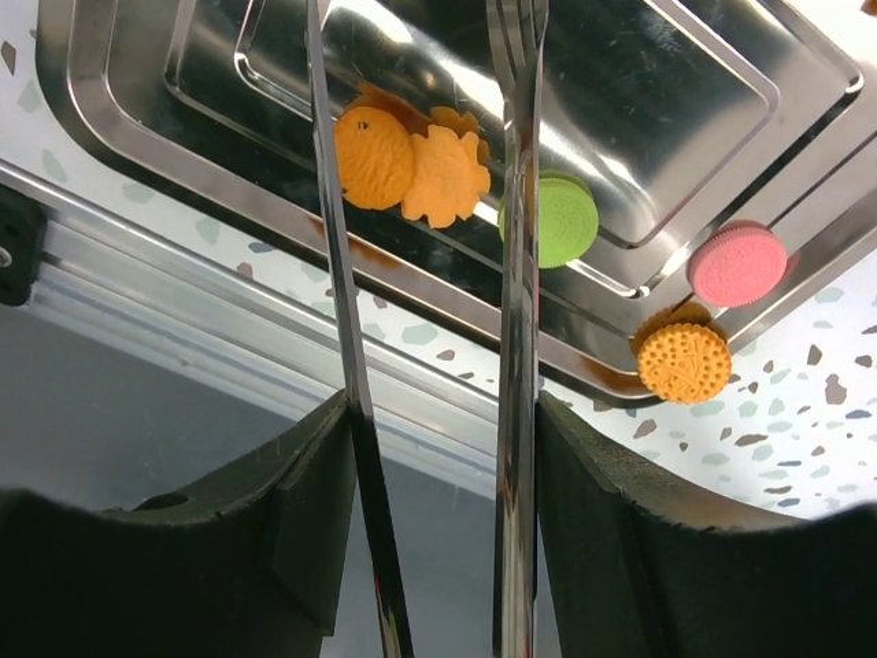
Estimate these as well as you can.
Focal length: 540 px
Can I get the width of the pink disc in centimeters?

About 4.3 centimetres

Compute the depth of the pink disc in camera coordinates. Answer in centimeters.

About 26.2 centimetres

